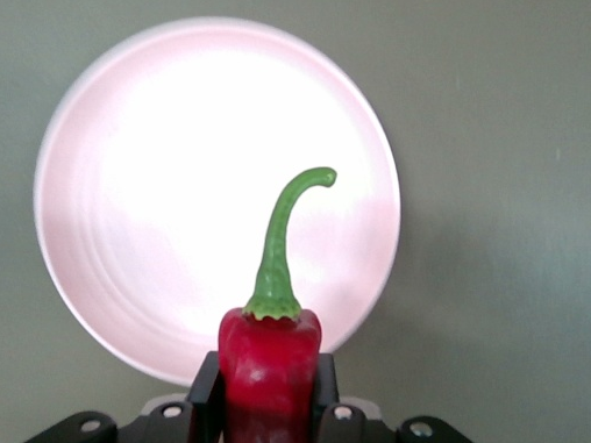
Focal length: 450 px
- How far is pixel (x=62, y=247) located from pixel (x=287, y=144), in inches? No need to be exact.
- 5 in
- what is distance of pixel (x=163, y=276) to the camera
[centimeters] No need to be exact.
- 26 cm
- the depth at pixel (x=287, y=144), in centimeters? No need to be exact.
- 26 cm
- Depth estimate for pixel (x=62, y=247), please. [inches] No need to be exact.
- 10 in
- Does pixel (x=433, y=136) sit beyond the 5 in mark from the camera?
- Yes
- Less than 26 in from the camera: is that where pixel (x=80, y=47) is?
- Yes
